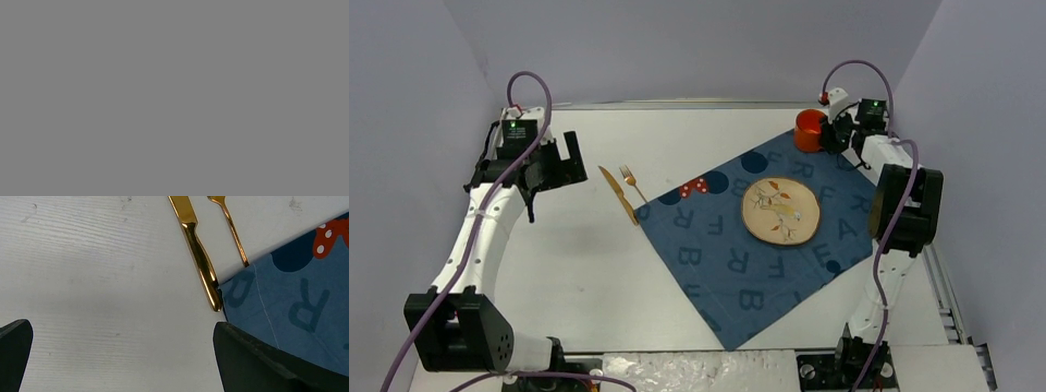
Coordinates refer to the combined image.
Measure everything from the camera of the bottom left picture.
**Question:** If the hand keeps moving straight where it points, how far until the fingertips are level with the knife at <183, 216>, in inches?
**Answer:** Approx. 7.5 in

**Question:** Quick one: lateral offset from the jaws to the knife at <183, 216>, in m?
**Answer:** 0.058 m right

